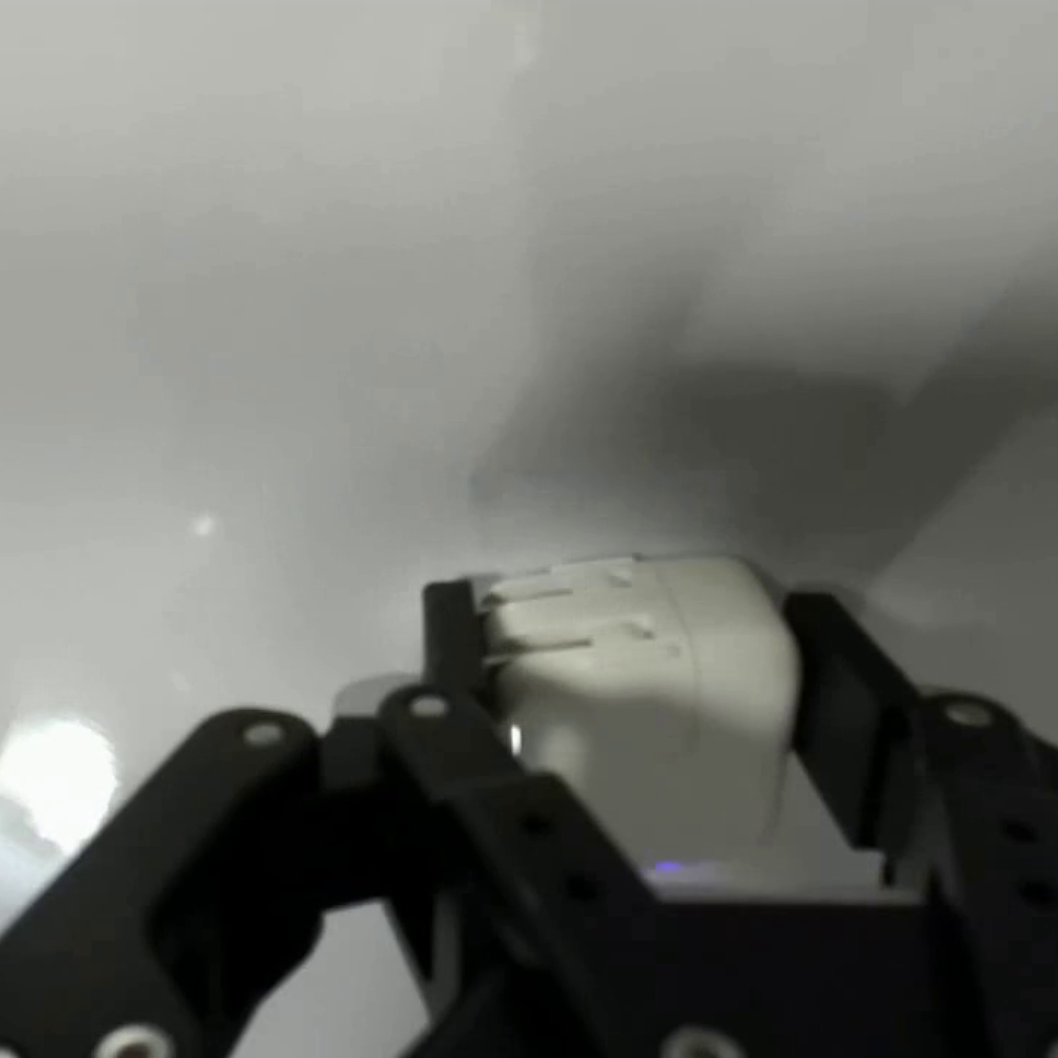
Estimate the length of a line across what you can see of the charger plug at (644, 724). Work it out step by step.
Actual span: about 4.5 cm
Edge pixels: (638, 558), (649, 859)
Span in pixels = sqrt((649 - 638)^2 + (859 - 558)^2) = 301 px
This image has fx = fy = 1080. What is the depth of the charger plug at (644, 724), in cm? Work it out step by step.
Distance = focal length * actual span / span in pixels = 1080 * 4.5 / 301 = 16.1 cm
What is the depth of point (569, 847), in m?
0.093
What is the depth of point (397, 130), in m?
0.141
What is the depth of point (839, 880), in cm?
21.5
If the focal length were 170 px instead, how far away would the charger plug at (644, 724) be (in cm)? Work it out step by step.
Distance = focal length * actual span / span in pixels = 170 * 4.5 / 301 = 2.5 cm
